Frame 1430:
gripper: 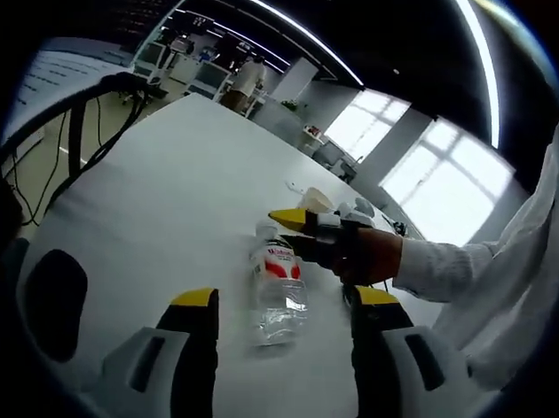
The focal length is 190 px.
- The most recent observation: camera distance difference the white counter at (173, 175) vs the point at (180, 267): 9.7 centimeters
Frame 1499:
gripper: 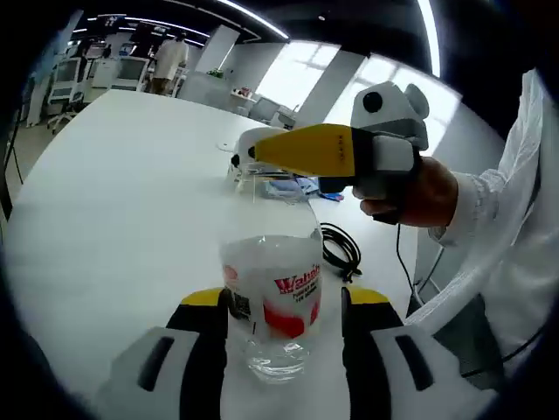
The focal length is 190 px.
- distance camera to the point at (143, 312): 10.0 centimeters
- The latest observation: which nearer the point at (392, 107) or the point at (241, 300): The point at (241, 300)
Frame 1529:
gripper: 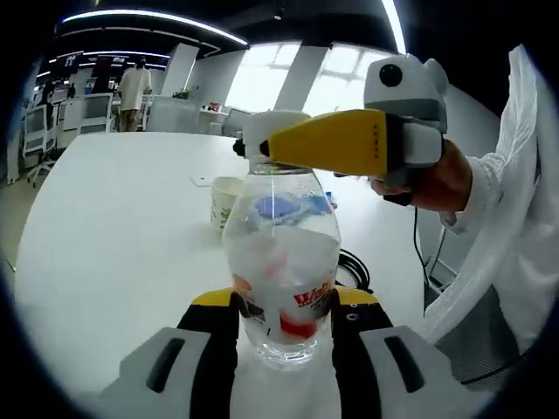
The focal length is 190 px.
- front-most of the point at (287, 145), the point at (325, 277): The point at (287, 145)
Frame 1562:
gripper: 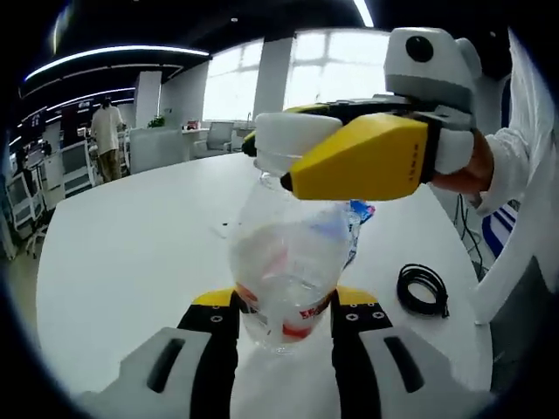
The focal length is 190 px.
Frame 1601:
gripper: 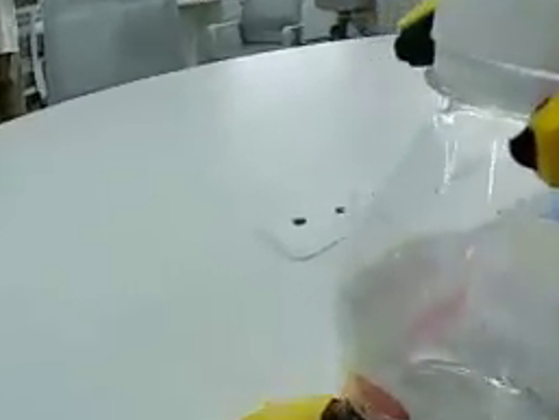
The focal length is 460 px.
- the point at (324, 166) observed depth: 41.9 centimeters
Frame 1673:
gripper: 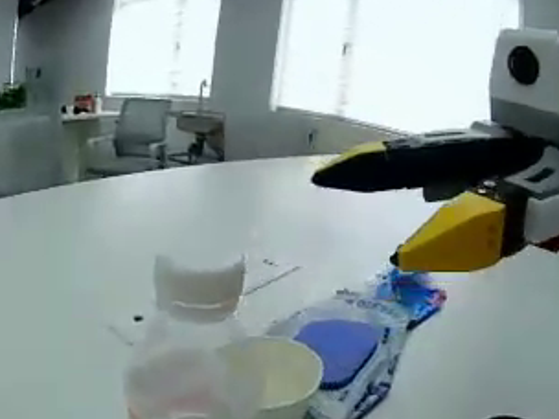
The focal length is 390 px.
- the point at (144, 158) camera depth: 288.7 centimeters
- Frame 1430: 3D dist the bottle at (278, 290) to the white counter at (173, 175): 24.7 centimeters
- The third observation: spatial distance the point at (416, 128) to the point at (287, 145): 6.8 centimeters
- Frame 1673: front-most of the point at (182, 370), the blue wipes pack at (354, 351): The point at (182, 370)
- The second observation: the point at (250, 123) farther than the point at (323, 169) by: 84.6 centimeters
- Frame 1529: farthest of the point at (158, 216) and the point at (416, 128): The point at (158, 216)
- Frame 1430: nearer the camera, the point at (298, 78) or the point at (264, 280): The point at (264, 280)
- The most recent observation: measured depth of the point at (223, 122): 307.5 centimeters
